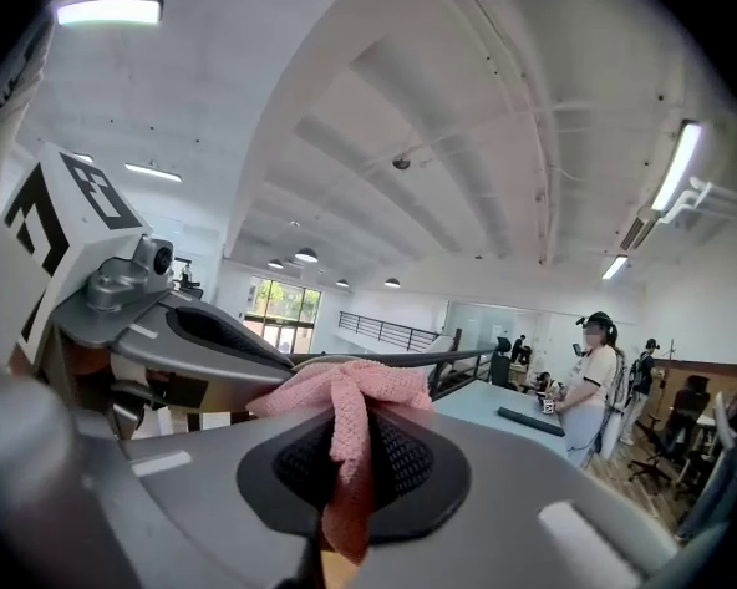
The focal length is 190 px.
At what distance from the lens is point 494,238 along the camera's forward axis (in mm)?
4289

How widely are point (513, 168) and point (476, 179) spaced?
66.9 cm

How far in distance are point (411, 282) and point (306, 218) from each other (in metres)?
4.24

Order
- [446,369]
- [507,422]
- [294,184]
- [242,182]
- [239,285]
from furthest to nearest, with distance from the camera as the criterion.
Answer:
1. [239,285]
2. [446,369]
3. [294,184]
4. [242,182]
5. [507,422]

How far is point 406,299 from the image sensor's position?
278.73 inches

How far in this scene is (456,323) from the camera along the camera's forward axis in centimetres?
672.4

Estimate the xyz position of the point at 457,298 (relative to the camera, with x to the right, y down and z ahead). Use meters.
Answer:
(2.949, 0.104, 5.931)

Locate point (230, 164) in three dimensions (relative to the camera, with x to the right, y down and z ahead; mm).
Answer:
(-2859, -2794, 2988)

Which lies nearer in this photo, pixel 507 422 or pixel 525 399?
pixel 507 422

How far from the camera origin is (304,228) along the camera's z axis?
563.1cm

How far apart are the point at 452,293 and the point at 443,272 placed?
2.646ft

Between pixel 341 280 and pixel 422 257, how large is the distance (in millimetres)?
3214

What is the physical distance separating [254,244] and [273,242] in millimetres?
719

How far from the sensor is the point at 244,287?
623.2 centimetres

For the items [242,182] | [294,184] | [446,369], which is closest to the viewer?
[242,182]

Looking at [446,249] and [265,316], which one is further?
[265,316]

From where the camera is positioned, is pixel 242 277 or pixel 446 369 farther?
pixel 242 277

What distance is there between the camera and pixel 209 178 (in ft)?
10.94

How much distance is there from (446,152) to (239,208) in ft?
9.90

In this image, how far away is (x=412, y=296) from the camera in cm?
699.5

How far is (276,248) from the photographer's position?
6.76 m

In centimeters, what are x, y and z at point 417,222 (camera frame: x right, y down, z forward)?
(122.7, -180.2, 448.6)

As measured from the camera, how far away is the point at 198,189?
3447 mm
